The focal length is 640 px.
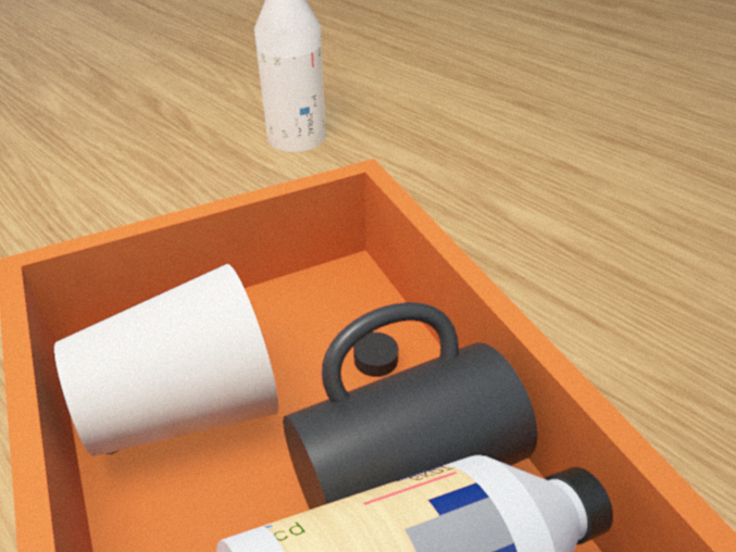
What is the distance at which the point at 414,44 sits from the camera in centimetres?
82.4

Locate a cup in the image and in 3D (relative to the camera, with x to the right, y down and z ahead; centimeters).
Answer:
(169, 367), at (-10.0, 4.6, 31.7)

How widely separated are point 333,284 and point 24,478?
9.88 inches

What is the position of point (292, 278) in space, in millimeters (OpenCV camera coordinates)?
(-57, 2, 479)

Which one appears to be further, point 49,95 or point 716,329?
point 49,95

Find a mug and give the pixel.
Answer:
[408,413]

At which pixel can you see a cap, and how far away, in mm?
[376, 354], 406 mm

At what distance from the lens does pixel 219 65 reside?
0.78m

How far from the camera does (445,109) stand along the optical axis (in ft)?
2.26

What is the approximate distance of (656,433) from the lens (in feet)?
1.25

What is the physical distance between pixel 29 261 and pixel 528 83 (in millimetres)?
565

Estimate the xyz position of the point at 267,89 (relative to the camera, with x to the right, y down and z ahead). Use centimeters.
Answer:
(-9.3, -17.3, 58.9)

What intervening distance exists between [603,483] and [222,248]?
0.28 m

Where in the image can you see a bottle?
[290, 63]

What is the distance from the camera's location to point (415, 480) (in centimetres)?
24.9

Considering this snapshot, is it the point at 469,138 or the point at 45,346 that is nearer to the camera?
the point at 45,346

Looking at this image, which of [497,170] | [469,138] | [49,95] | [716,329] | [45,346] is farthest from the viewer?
[49,95]

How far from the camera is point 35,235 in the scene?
1.721 ft

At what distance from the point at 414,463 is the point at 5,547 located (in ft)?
0.72

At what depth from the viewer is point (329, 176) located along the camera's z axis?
1.483 feet

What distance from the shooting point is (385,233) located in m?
0.46
